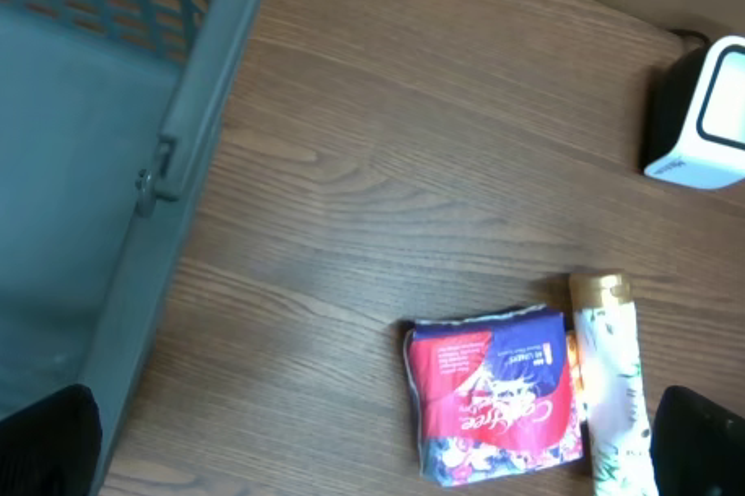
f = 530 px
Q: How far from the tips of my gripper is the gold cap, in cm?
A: 39.7 centimetres
